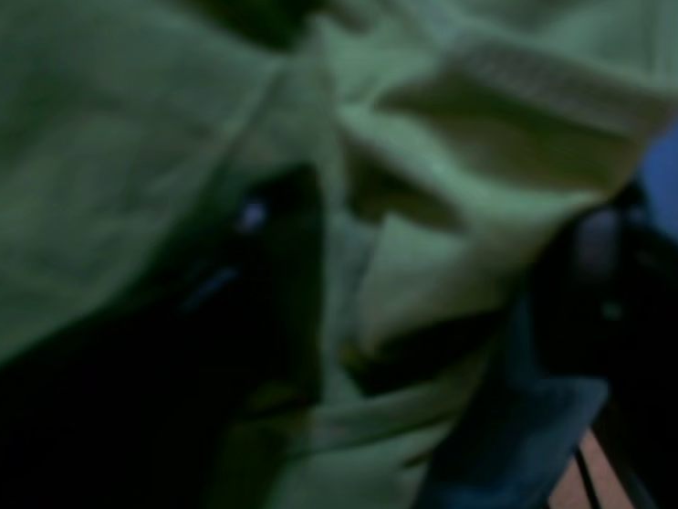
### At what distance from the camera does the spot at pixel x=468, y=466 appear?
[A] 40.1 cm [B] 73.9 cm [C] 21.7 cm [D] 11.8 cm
[D] 11.8 cm

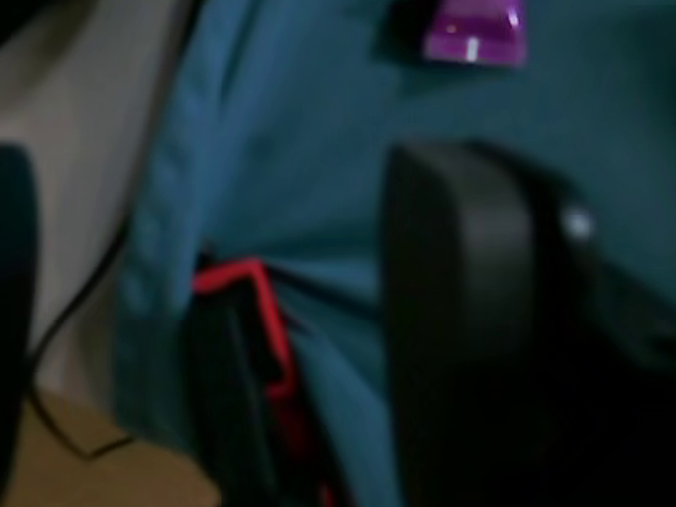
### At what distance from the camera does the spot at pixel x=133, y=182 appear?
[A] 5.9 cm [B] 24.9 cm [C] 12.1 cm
[B] 24.9 cm

